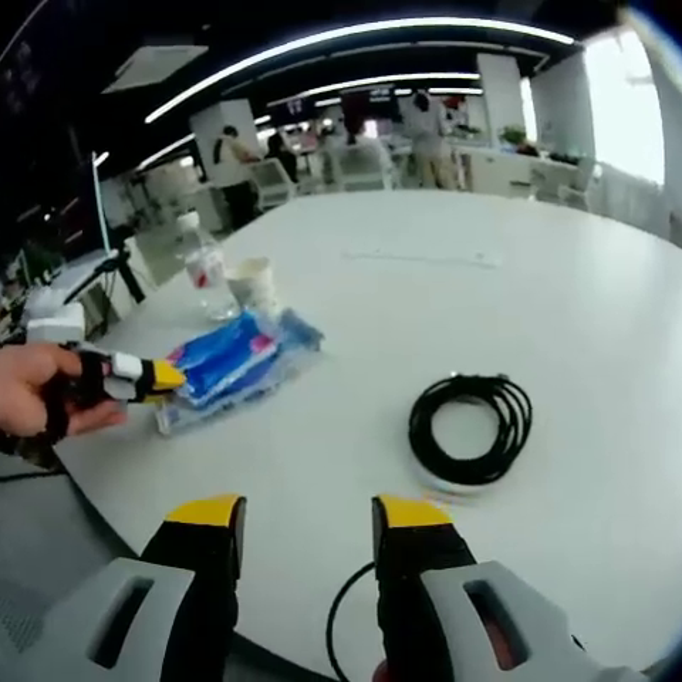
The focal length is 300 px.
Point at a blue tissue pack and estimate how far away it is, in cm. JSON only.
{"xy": [240, 361], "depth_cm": 35.3}
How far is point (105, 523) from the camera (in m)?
0.233
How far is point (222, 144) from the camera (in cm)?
252.5
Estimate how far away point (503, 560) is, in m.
0.138
